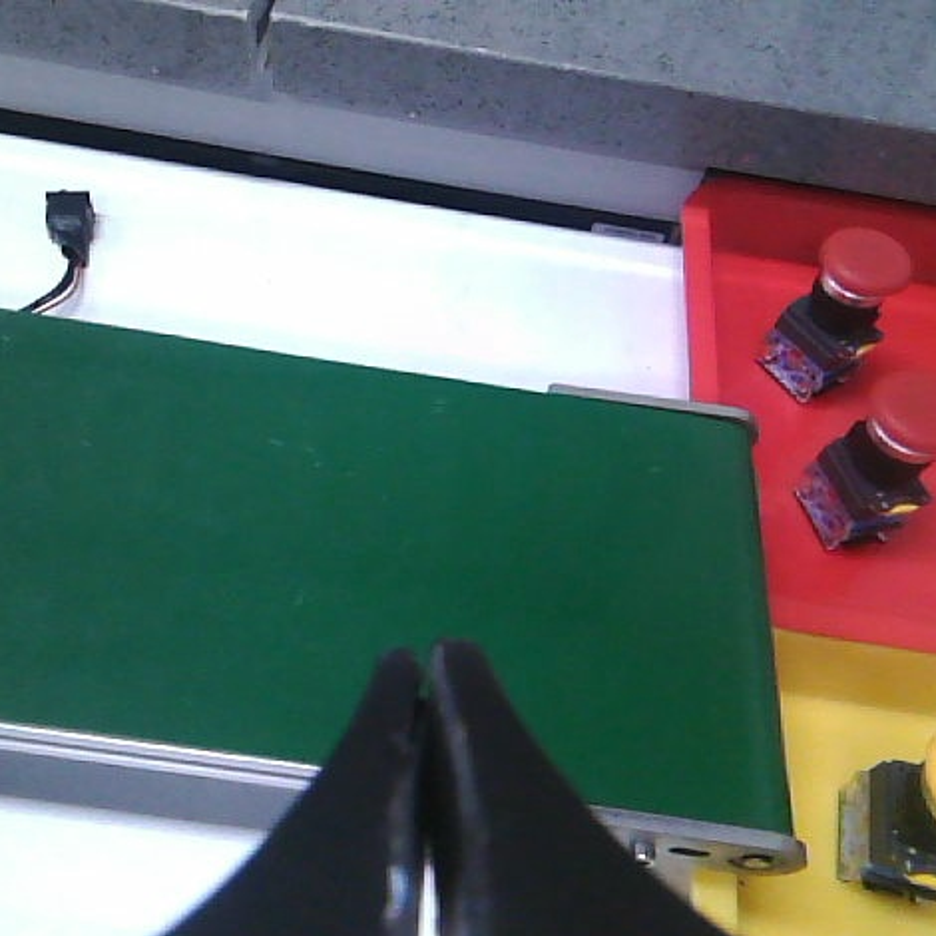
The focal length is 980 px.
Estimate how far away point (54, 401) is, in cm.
33.7
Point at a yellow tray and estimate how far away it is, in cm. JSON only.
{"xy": [865, 705], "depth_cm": 37.3}
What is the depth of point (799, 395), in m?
0.461
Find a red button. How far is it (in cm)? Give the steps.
Location: (861, 259)
Opposite edges: (821, 262), (911, 262)
Size in pixels = 911 - 821 = 90 px
True size: about 3.7 cm
Depth = focal length * true size / size in pixels = 980 * 3.7 / 90 = 40.3 cm
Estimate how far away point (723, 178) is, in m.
0.483
